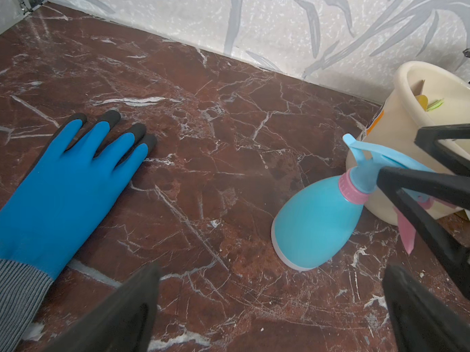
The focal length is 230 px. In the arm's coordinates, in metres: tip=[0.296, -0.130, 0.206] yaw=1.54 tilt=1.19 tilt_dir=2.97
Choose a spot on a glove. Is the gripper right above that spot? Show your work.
Glove: pixel (61, 192)
Going straight down, the gripper lands at: (206, 321)
Error right in the image ≈ -0.172 m
Error up in the image ≈ 0.099 m
Image right, in the arm's axes = (cos(yaw), sin(yaw)) = (cos(1.54), sin(1.54)) = (0.031, 1.000)
Image up, in the arm's axes = (-sin(yaw), cos(yaw)) = (-1.000, 0.031)
Move = error right · image right + error up · image up = -0.172 · (0.031, 1.000) + 0.099 · (-1.000, 0.031) = (-0.104, -0.169) m
Goal = tip + move = (0.296, -0.130) + (-0.104, -0.169) = (0.192, -0.299) m
Distance to move = √((-0.104)² + (-0.169)²) = 0.198 m
Lined up (within 0.02 m)? 0.198 ≥ 0.02, so no
